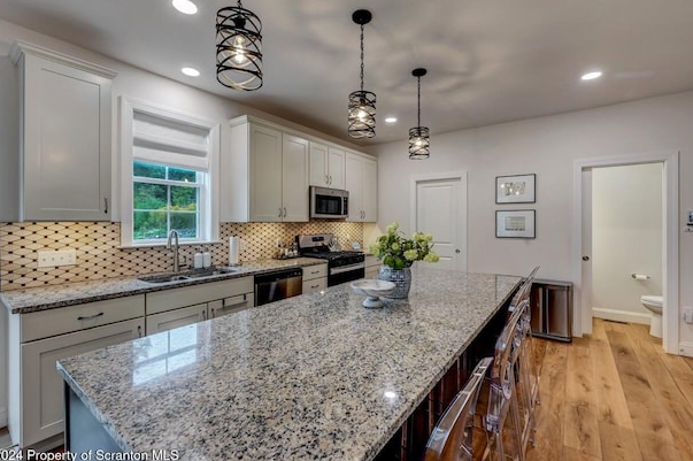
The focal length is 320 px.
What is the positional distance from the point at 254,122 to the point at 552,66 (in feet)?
9.38

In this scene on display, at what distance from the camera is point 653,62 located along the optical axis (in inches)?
108

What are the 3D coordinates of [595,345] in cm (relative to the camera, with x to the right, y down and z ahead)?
(286, 132, 366)

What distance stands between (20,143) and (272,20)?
1.84 m

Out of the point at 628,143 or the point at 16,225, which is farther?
the point at 628,143

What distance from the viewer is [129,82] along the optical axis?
278 centimetres

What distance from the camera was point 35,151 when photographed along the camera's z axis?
6.83ft

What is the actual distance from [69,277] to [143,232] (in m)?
0.66

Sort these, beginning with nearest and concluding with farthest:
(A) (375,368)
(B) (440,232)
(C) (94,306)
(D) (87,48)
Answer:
(A) (375,368), (C) (94,306), (D) (87,48), (B) (440,232)

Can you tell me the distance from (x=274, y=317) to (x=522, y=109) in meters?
3.82

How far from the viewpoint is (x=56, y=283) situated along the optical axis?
237 centimetres

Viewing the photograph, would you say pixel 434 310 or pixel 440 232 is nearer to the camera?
pixel 434 310

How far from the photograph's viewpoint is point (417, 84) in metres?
3.17

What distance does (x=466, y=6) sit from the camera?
2051mm

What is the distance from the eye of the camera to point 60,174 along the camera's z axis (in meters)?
2.18

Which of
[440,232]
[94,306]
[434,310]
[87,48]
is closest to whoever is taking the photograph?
[434,310]

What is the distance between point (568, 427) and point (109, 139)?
3.85m

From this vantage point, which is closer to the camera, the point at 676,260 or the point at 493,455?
the point at 493,455

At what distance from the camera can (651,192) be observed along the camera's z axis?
4.48 meters

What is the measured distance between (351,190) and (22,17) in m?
3.62

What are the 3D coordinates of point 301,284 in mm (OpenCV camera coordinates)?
(-493, 594, 3531)

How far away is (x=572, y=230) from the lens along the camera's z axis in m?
3.87

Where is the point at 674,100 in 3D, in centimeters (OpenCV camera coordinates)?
(344, -136, 336)
